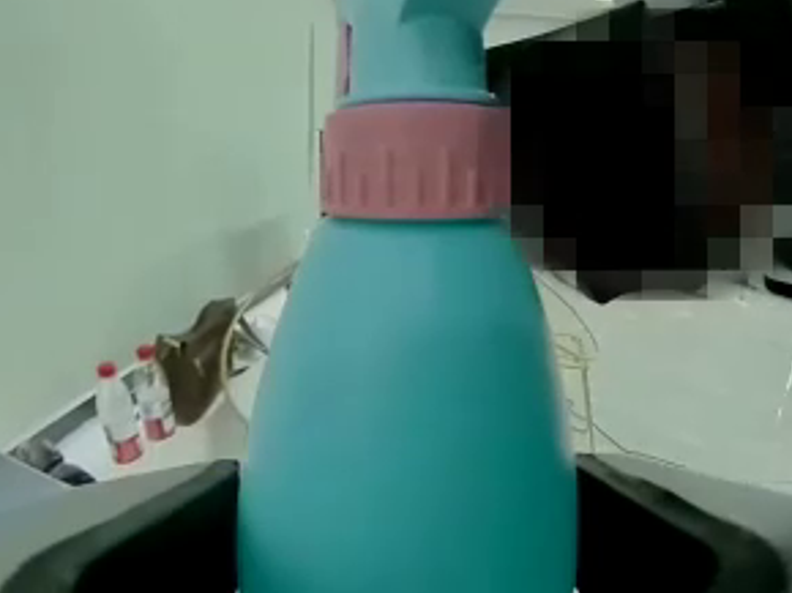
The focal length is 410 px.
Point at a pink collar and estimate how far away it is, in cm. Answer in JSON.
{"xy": [413, 159], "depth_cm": 7.5}
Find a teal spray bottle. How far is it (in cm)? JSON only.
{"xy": [408, 490], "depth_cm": 7.0}
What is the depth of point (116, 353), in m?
0.81
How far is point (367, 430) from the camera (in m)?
0.07
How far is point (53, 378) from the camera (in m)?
0.64
